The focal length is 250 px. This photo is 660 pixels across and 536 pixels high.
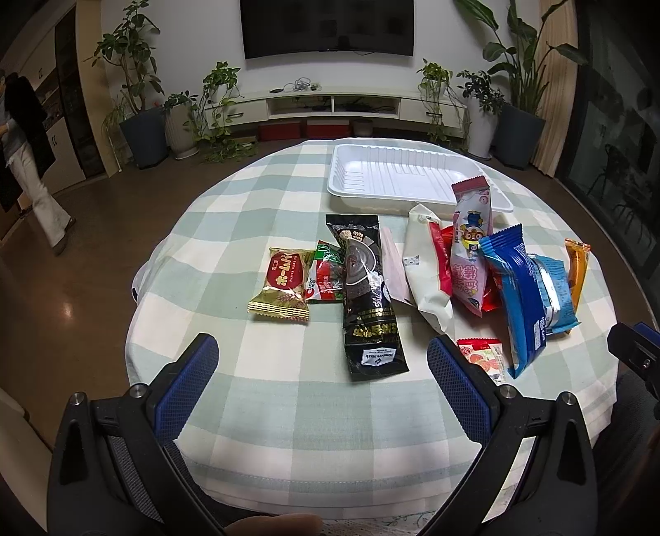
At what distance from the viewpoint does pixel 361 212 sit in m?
0.342

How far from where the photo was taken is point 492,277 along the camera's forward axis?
0.631 feet

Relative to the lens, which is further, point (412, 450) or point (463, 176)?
point (463, 176)

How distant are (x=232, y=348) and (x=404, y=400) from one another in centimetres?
15.0

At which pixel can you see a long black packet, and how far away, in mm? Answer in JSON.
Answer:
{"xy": [366, 297], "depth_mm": 201}

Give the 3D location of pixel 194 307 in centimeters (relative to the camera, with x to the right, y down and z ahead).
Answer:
(-13.1, 4.4, 23.5)

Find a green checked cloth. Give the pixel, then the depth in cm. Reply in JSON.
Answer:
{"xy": [289, 405], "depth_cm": 17.1}

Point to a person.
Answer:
(25, 157)

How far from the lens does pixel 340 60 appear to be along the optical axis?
160.0 cm

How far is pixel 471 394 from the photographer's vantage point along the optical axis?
0.213 feet

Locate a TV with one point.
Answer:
[326, 27]

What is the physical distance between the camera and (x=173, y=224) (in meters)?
1.252

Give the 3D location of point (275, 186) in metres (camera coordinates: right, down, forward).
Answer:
(-0.076, -0.126, 0.395)

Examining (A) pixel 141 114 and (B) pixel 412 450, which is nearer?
(B) pixel 412 450

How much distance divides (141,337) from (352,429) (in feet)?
0.670

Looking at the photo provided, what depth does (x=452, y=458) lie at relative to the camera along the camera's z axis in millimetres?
127

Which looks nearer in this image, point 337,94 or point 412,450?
point 412,450

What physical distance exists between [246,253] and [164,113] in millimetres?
2202

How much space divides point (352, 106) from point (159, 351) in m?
2.130

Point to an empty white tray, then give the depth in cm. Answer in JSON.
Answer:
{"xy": [409, 175], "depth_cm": 42.2}

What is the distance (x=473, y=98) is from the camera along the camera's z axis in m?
1.431

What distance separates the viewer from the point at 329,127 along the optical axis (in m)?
1.873
